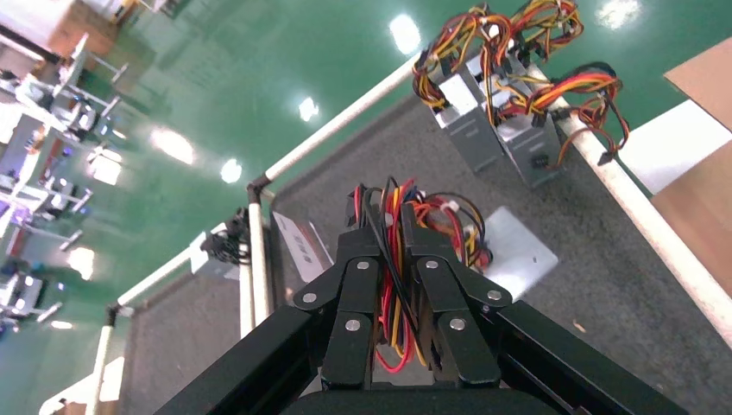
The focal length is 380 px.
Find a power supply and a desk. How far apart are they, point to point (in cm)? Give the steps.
Power supply: pixel (519, 250), depth ≈ 60.8 cm
Desk: pixel (621, 277), depth ≈ 51.1 cm
Gap in the image plane ≈ 10.6 cm
Depth gap = 60.8 - 51.1 = 9.7 cm
Straight-line distance = √(gap in the image plane² + depth gap²) = √(10.6² + 9.7²) = 14.4 cm
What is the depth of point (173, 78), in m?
2.574
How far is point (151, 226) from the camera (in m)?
2.220
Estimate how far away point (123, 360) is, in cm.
125.0
